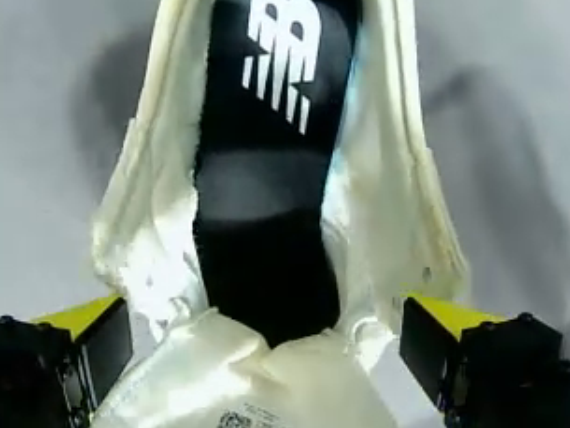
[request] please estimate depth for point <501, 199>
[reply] It's 23.0 cm away.
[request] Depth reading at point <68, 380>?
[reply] Roughly 6.8 cm from the viewpoint.
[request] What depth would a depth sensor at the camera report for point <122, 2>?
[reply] It's about 16.0 cm away.
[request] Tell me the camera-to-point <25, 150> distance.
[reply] About 18.1 cm.
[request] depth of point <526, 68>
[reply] It's 19.9 cm away.
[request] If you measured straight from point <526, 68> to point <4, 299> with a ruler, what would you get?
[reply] It's about 36.7 cm.
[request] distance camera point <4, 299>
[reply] It's roughly 21.4 cm from the lens.
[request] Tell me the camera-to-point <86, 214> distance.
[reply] The depth is 19.9 cm.
